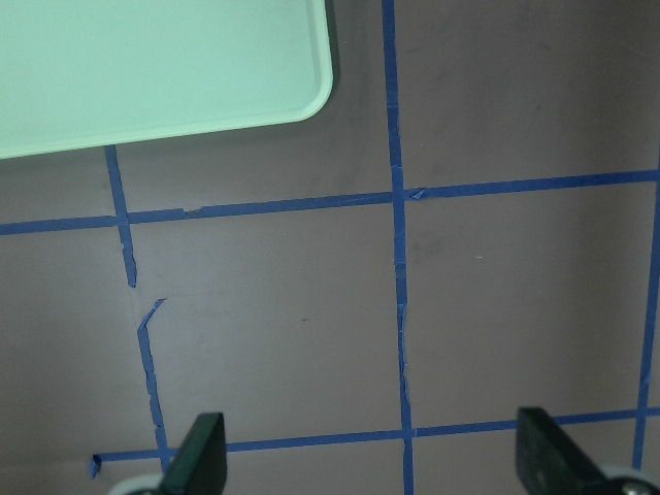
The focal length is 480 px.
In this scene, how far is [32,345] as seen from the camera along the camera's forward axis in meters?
0.45

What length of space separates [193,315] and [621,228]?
1.307 feet

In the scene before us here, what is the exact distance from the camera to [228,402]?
465 mm

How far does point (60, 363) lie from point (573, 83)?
524 millimetres

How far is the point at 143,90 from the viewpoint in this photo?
1.281 ft

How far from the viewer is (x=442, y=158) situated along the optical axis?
0.41 meters

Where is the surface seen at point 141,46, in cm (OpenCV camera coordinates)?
(-15.2, -16.2, 38.3)

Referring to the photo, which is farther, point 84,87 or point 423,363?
point 423,363

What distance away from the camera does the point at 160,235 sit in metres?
0.42

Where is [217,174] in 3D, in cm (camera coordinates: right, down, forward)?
(-9.8, -6.4, 41.2)

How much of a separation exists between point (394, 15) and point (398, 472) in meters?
0.43

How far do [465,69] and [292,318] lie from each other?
0.865 ft

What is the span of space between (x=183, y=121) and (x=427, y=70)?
0.678ft

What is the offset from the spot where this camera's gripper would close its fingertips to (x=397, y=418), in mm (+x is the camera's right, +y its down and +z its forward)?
(53, 110, 314)

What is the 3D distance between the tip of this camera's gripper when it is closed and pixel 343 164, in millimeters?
284

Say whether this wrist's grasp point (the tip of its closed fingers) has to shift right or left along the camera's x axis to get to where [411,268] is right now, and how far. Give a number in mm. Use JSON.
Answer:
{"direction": "right", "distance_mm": 61}

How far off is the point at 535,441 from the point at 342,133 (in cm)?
31.7

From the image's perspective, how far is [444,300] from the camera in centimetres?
44.5

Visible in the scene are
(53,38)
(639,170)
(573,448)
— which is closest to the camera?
(573,448)

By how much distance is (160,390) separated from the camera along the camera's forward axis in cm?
46.0

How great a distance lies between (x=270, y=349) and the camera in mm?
452

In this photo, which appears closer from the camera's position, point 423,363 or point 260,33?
point 260,33

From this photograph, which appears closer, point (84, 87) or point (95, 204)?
point (84, 87)

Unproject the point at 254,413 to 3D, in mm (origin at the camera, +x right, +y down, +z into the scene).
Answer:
(-75, 160, 468)

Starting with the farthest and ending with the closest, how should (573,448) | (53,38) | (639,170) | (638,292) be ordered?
1. (638,292)
2. (639,170)
3. (53,38)
4. (573,448)

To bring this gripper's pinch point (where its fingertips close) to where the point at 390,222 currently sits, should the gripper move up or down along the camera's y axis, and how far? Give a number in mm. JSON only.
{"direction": "up", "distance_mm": 82}

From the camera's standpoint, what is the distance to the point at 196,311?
17.37 inches
